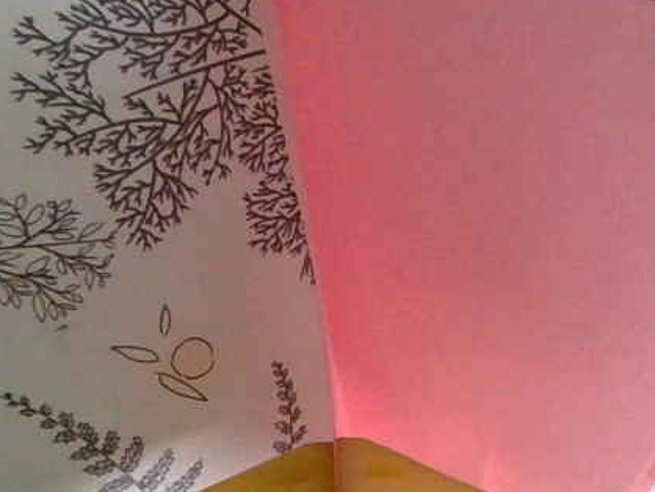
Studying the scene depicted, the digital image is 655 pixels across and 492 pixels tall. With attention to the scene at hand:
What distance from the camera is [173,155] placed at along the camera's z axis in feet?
0.308

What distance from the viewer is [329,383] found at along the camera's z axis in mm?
117

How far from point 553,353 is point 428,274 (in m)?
0.033

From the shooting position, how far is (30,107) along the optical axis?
0.083 metres

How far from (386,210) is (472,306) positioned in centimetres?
2.6

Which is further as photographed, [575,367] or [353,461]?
[575,367]

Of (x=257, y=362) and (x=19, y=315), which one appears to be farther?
(x=257, y=362)

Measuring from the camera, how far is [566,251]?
115 millimetres

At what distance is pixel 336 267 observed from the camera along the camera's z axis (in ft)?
0.360

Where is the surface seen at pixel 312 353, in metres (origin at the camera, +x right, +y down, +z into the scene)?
(-0.003, 0.020, 0.114)

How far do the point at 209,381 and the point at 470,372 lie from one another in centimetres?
5.1

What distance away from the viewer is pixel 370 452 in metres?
0.085

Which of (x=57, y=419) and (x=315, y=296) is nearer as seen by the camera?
(x=57, y=419)

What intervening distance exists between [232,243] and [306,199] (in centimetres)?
1.5

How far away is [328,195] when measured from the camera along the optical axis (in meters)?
0.106

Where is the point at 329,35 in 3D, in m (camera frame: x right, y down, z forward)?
(0.000, -0.034, 0.099)

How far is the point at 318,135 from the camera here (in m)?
0.103

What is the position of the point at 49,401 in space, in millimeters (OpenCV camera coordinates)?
(-42, 23, 91)

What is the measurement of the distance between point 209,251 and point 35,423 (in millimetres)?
37

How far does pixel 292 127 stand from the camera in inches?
4.06

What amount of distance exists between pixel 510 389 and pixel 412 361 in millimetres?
23
